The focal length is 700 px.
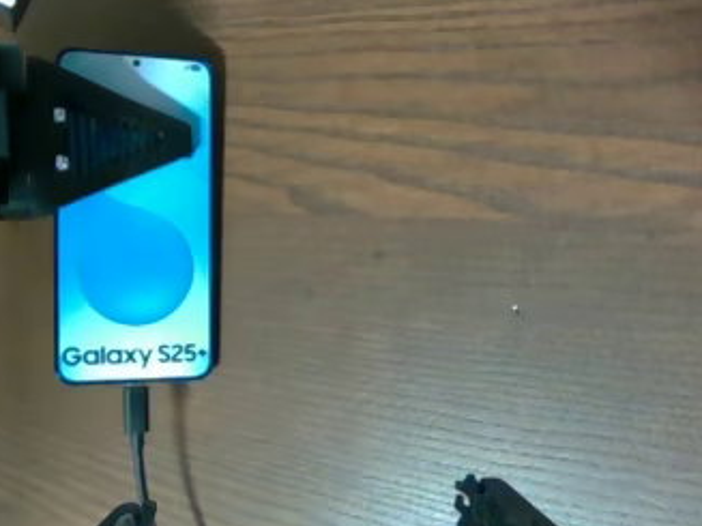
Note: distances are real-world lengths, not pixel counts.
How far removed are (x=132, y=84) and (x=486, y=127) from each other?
0.536ft

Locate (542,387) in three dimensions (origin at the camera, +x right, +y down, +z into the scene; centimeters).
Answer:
(7.4, 4.9, 27.9)

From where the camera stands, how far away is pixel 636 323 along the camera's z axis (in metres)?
0.267

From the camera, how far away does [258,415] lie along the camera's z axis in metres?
0.330

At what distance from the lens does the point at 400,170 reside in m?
0.308

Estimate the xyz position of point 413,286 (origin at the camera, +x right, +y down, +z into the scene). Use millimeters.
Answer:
(26, 10, 303)

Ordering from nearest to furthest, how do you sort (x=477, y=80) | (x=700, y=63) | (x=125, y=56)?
(x=700, y=63), (x=477, y=80), (x=125, y=56)

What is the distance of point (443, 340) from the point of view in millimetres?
296

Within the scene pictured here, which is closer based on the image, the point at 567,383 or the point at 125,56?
the point at 567,383

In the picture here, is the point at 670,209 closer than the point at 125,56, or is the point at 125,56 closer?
the point at 670,209

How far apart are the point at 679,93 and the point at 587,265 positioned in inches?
2.73

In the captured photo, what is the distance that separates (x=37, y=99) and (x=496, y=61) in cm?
19.3

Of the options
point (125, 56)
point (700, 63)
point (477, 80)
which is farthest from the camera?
point (125, 56)

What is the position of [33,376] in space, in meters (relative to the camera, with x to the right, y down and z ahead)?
(-0.188, 0.067, 0.395)

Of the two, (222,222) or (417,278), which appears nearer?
(417,278)

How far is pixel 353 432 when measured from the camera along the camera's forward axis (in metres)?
0.310

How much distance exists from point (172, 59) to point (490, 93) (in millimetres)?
150

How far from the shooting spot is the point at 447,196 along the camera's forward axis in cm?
29.9

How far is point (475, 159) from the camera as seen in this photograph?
29.5cm

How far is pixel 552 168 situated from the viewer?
28.3 centimetres

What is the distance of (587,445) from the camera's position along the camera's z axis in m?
0.271

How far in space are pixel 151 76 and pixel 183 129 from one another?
0.029 metres

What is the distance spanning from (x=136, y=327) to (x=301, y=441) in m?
0.096
